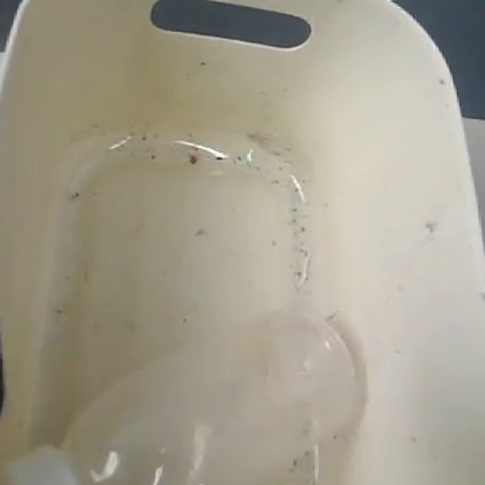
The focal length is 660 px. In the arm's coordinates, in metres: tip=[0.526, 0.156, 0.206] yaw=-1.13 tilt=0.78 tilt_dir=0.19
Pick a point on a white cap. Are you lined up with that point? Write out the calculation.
White cap: at (44, 482)
Where the gripper would land, going straight down: (145, 413)
Offset right in the image ≈ -0.041 m
Offset up in the image ≈ -0.029 m
Image right, in the arm's axes = (cos(yaw), sin(yaw)) = (cos(-1.13), sin(-1.13)) = (0.427, -0.904)
Image up, in the arm's axes = (-sin(yaw), cos(yaw)) = (0.904, 0.427)
Move = offset right * image right + offset up * image up = -0.041 * (0.427, -0.904) + (-0.029) * (0.904, 0.427) = (-0.044, 0.025) m
Target = tip + move = (0.526, 0.156) + (-0.044, 0.025) = (0.482, 0.181) m
Distance to move = sqrt((-0.044)^2 + 0.025^2) = 0.051 m
Lined up (within 0.02 m)? 0.051 >= 0.02, so no
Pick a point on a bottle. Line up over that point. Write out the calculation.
Bottle: at (184, 436)
Where the gripper would land, going straight down: (145, 413)
Offset right in the image ≈ 0.019 m
Offset up in the image ≈ -0.010 m
Image right, in the arm's axes = (cos(yaw), sin(yaw)) = (cos(-1.13), sin(-1.13)) = (0.427, -0.904)
Image up, in the arm's axes = (-sin(yaw), cos(yaw)) = (0.904, 0.427)
Move = offset right * image right + offset up * image up = 0.019 * (0.427, -0.904) + (-0.010) * (0.904, 0.427) = (-0.001, -0.021) m
Target = tip + move = (0.526, 0.156) + (-0.001, -0.021) = (0.525, 0.135) m
Distance to move = sqrt((-0.001)^2 + (-0.021)^2) = 0.021 m
Lined up already (within 0.02 m)? 0.021 >= 0.02, so no
